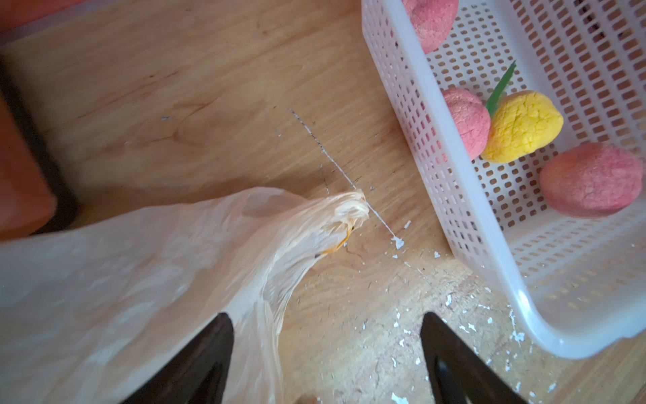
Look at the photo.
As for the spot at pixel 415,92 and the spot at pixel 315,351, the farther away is the spot at pixel 315,351.
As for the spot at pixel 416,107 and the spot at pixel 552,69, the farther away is the spot at pixel 552,69.
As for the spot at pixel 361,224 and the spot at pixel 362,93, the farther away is the spot at pixel 362,93.
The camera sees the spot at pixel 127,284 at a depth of 16.6 centimeters.
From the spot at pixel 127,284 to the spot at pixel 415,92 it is 25.9 centimeters.
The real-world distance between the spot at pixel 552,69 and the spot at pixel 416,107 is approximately 21.8 centimeters.
